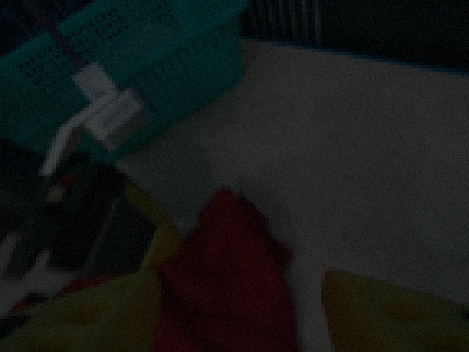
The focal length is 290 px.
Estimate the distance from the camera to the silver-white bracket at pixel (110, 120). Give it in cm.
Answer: 17.4
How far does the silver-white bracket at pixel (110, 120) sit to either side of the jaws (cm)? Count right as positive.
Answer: -7.8
